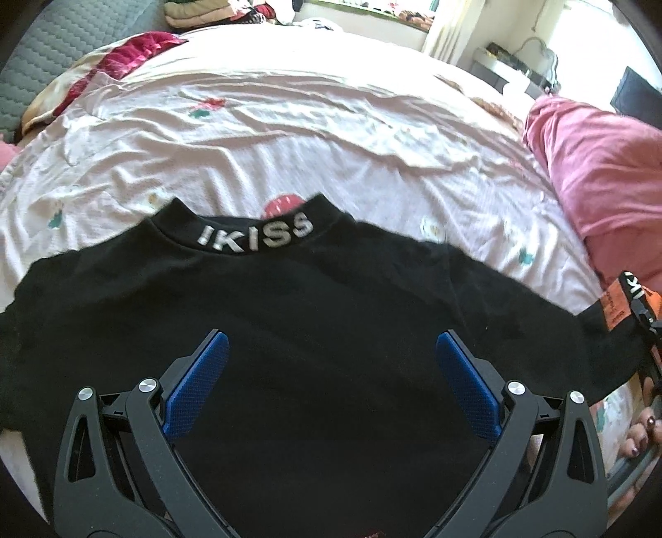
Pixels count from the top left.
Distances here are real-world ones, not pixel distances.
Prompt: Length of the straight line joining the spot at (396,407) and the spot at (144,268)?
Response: 210 mm

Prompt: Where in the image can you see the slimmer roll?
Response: There isn't a slimmer roll in this view.

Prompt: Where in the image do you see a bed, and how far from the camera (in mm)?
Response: (290,137), 291 mm

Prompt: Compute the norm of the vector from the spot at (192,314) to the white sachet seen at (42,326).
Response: I don't see any white sachet in this image.

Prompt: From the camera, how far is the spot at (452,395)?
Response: 154 mm

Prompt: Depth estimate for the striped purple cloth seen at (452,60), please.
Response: No striped purple cloth in view, so I can't say.

